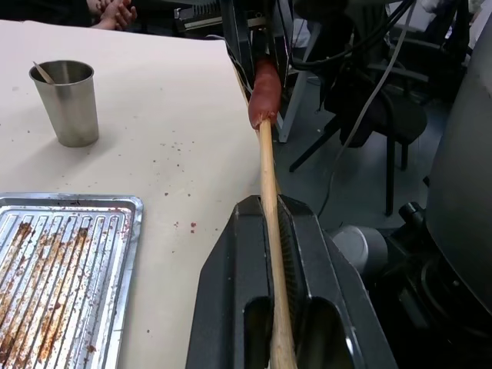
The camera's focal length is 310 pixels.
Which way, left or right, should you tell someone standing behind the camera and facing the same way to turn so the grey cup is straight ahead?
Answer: left
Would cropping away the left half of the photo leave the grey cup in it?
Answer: no
